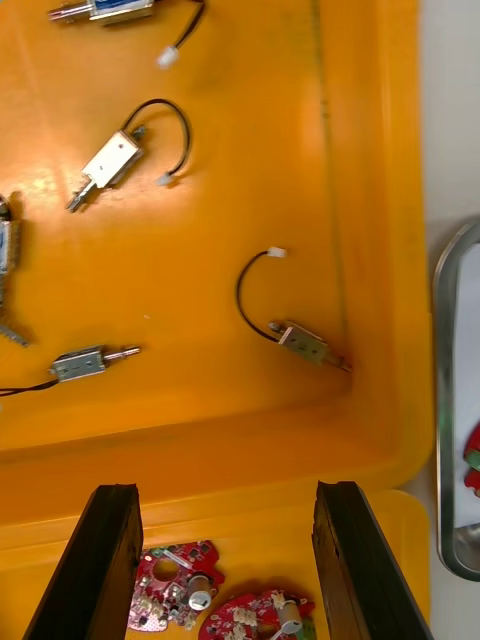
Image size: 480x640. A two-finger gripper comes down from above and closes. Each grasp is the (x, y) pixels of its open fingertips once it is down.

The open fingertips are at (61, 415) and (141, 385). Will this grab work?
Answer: No

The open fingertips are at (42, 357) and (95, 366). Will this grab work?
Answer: No

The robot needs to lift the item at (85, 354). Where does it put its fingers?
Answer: [[72, 333], [92, 386]]

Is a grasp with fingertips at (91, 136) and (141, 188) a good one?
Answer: Yes

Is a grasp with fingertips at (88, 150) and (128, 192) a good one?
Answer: Yes

